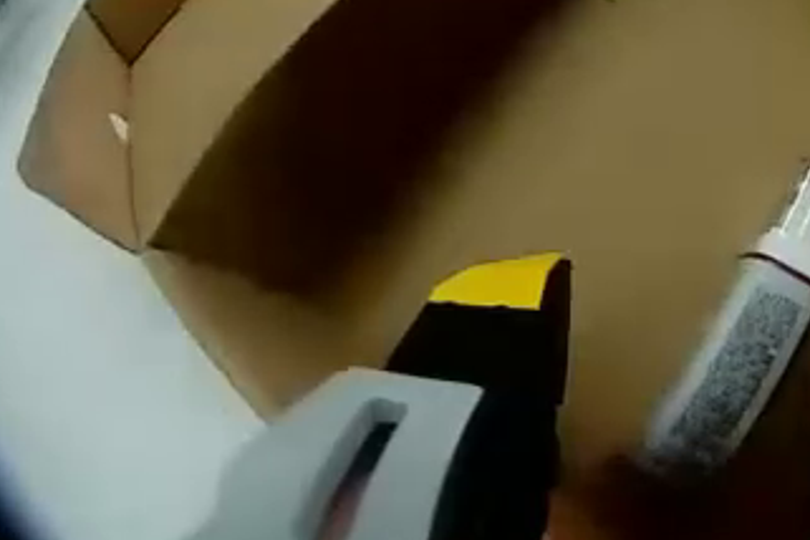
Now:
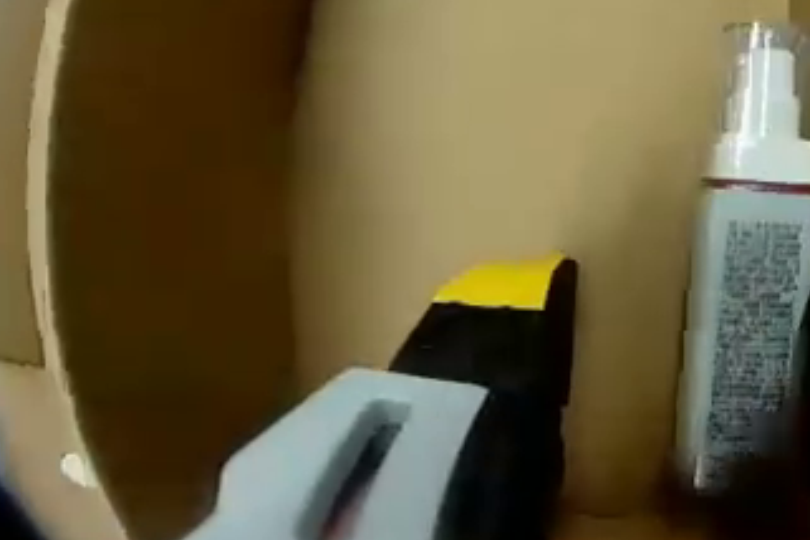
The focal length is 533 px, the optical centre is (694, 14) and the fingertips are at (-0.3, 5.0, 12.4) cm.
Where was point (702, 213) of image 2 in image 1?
[747, 267]
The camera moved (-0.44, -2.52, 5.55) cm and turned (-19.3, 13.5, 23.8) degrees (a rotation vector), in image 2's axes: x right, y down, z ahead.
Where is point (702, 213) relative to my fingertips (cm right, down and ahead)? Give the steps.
Match in image 1: (747, 267)
Lens distortion: significant, but it mostly cancels in the depth
With the camera's turn undone = (747, 267) rotated by (19.3, -13.5, -23.8) degrees = (678, 60)
Parallax in y = 60 - 213 = -153 px
Pixels from centre = 60 - 14 = 46 px
Depth = (focal length * move down - pixels from centre * move ahead) / parallax = (533 * (-2.52) - 46 * 5.55) / (-153) = (-1343.16 - 255.3) / (-153) = -1598.46 / (-153) = 10.4 cm
Right of the camera: about 0.1 cm
Down from the camera: about 4.1 cm
From the fingertips = (right, down, depth) - fingertips = (0.1, 4.1, 10.4) - (-0.3, 5.0, 12.4) = (0.4, -0.9, -2.0) cm
Between the fingers? yes
